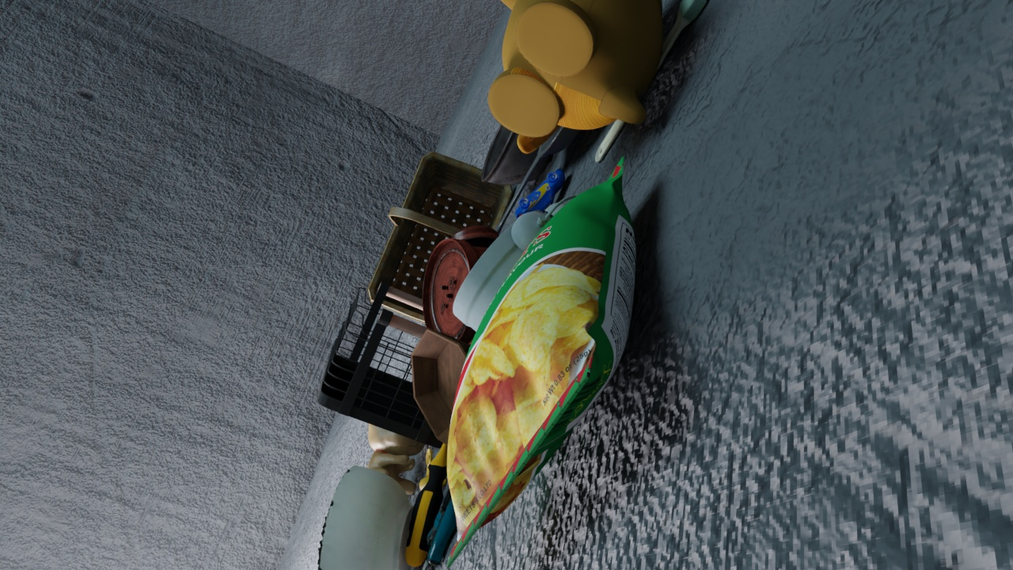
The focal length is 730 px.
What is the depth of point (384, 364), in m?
0.86
